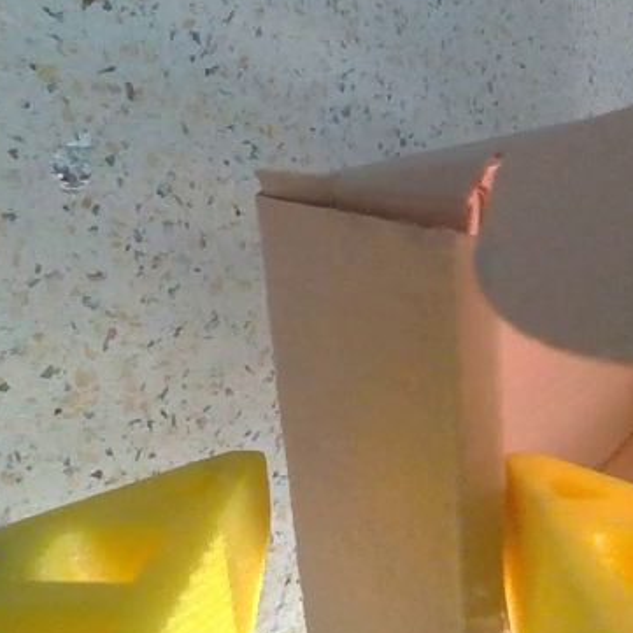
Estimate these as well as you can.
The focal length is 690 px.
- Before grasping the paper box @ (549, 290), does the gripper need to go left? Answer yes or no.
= No.
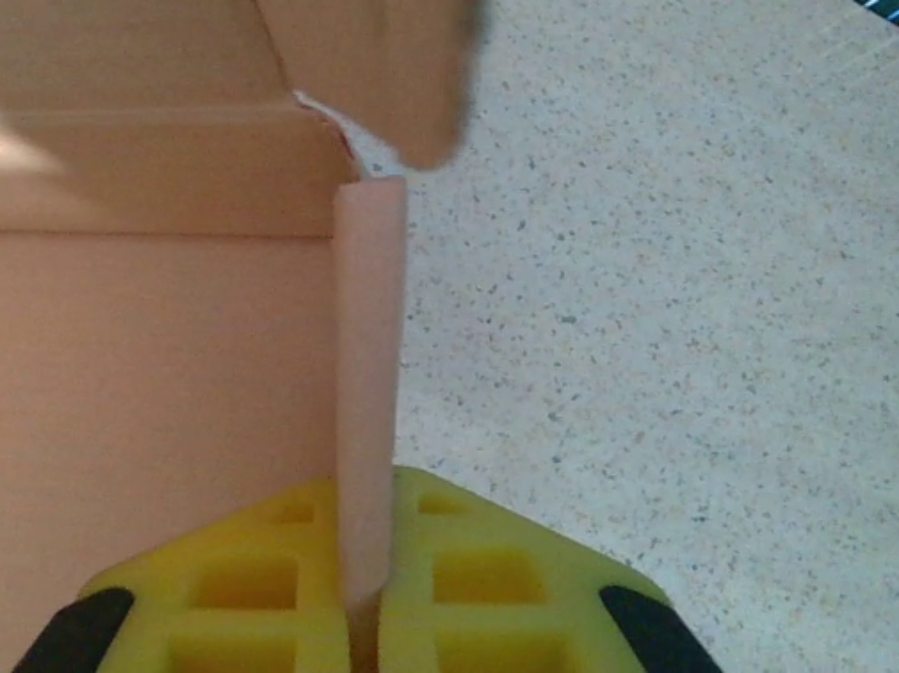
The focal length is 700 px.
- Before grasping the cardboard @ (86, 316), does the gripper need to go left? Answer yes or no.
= Yes.
